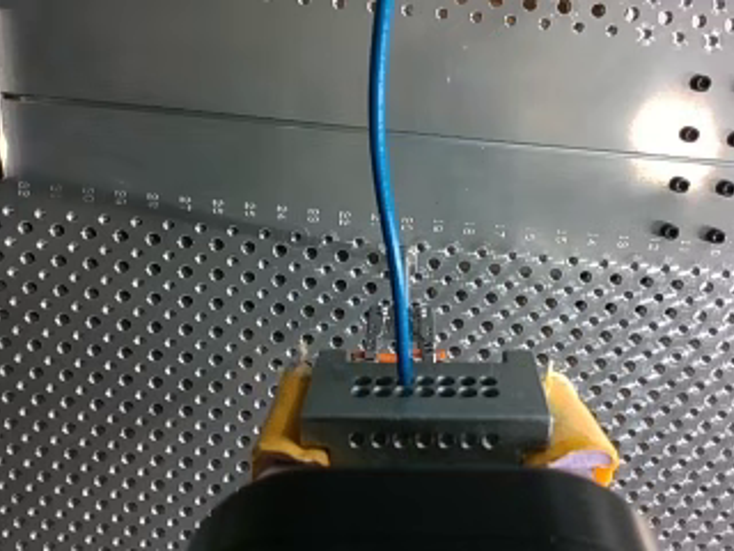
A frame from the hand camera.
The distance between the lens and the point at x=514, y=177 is 429 mm.
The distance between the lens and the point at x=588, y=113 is 416 mm.
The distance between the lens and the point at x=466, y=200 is 435 mm.
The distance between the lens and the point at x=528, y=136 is 422 mm.
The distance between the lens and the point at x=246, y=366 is 477 mm.
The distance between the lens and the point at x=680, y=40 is 401 mm.
